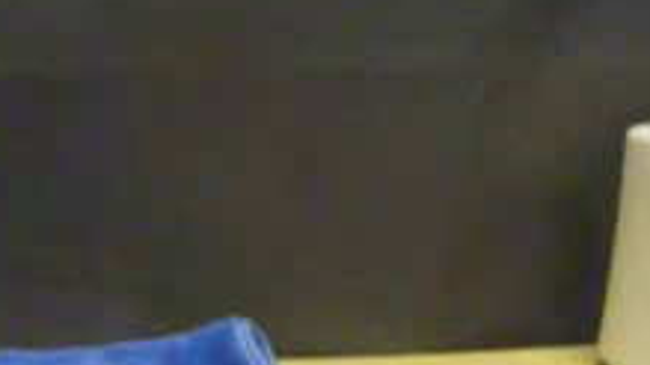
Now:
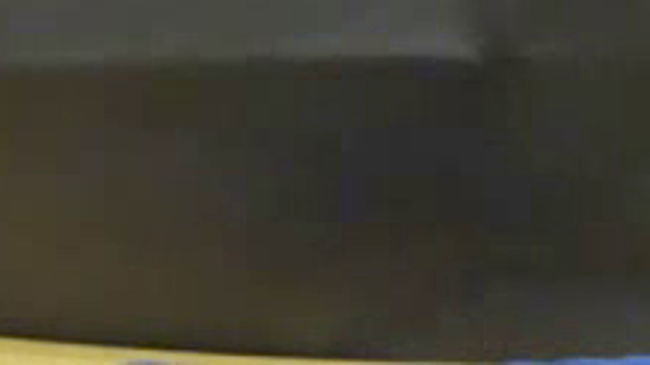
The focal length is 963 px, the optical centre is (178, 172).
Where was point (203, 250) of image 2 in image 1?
out of view
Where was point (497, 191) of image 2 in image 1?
out of view
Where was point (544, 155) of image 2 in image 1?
out of view
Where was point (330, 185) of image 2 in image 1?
out of view
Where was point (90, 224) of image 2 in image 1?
out of view
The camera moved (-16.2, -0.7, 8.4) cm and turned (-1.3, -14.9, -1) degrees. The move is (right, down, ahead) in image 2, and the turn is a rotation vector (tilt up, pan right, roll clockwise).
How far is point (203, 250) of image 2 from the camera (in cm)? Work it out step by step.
In image 1: out of view, so can't triangulate
Estimated depth ≈ 54.6 cm
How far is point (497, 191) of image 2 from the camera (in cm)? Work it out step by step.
In image 1: out of view, so can't triangulate
Estimated depth ≈ 50.6 cm
